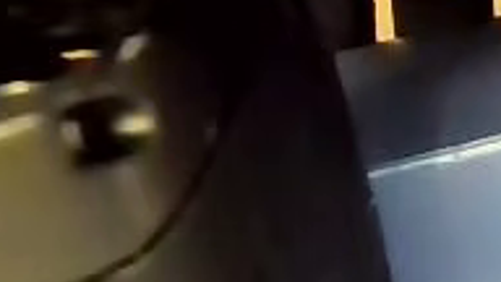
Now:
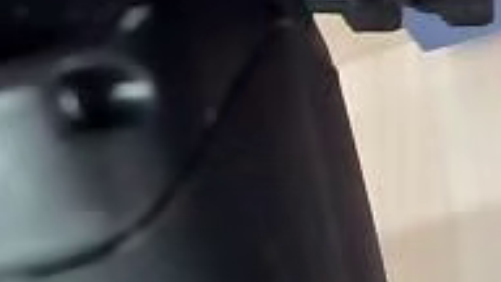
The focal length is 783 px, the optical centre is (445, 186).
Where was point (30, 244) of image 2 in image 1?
moved
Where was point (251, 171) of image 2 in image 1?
on the gripper
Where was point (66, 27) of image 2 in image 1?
on the gripper
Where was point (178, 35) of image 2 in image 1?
on the gripper
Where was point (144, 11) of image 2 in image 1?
on the gripper
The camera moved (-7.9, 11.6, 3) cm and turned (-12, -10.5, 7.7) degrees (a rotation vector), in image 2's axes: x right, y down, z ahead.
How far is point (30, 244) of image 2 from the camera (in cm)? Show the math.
In image 1: it moved, so can't triangulate
Estimated depth ≈ 4.7 cm
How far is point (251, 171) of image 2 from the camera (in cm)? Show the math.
In image 1: it moves with the camera, so can't triangulate
Estimated depth ≈ 5.5 cm
